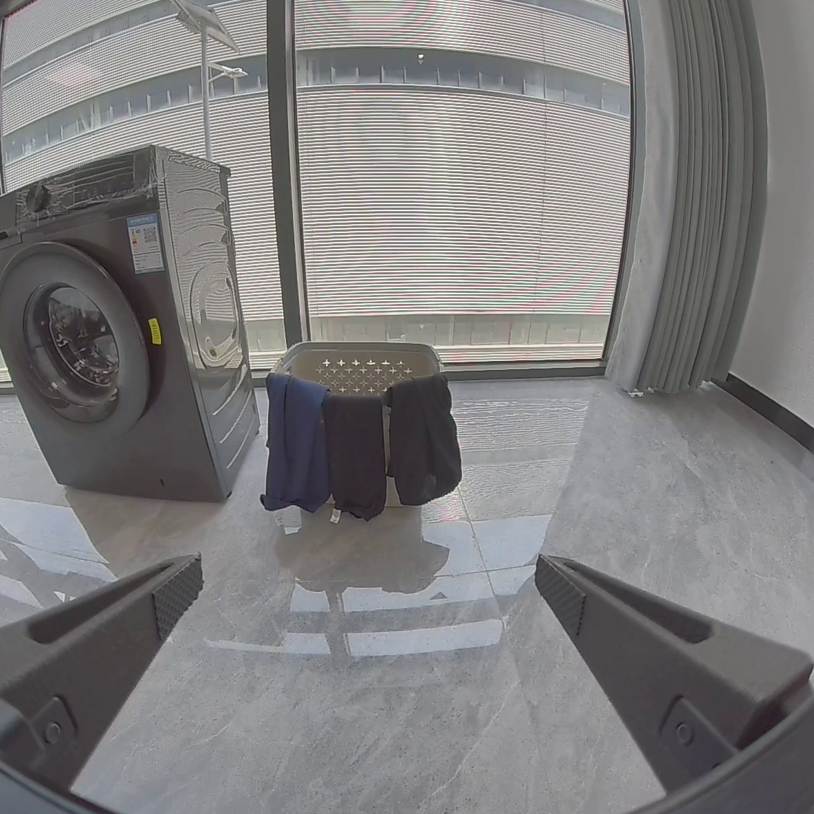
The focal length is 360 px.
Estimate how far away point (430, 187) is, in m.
1.256
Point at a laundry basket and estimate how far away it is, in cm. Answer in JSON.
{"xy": [347, 367], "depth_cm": 95.8}
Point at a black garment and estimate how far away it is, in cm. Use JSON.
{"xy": [356, 452], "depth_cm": 73.9}
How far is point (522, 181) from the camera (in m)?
1.242
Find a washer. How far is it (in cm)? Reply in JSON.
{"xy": [108, 260], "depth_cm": 59.6}
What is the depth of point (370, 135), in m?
1.171
